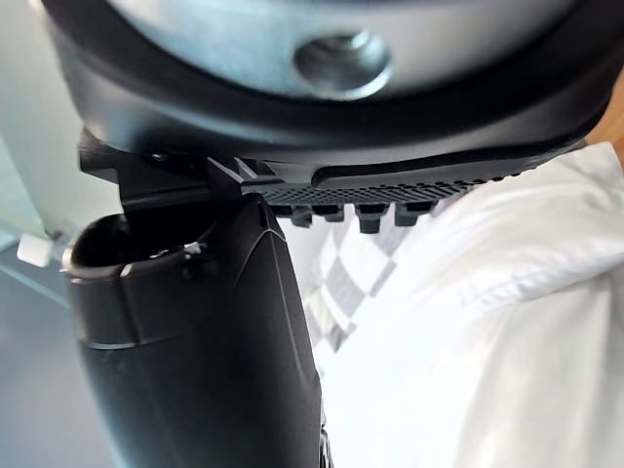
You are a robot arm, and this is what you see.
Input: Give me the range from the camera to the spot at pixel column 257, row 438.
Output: 6.2 centimetres
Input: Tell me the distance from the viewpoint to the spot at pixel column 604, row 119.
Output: 26.2 centimetres
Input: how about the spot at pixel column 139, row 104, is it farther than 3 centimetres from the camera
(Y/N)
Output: Y
